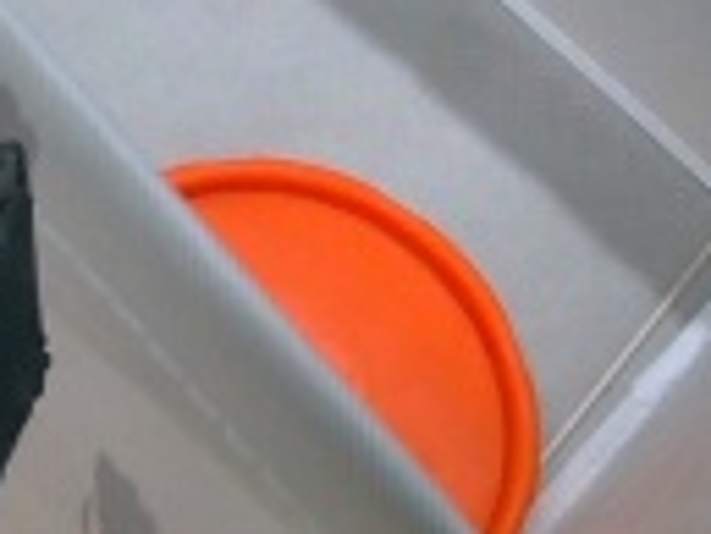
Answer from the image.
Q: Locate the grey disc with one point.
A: This photo doesn't show any grey disc.
Q: Is the surface at (201, 338) nearer the camera than the orange disc at (383, 316), or is it the reverse? Reply in plain English.
A: The nearer to the camera, of the surface at (201, 338) and the orange disc at (383, 316), is the surface at (201, 338).
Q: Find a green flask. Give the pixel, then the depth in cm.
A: I can't spot any green flask.
Q: the depth at the surface at (212, 101)? Reply in plain English.
A: Relative to the camera, the surface at (212, 101) sits at a depth of 40.3 centimetres.
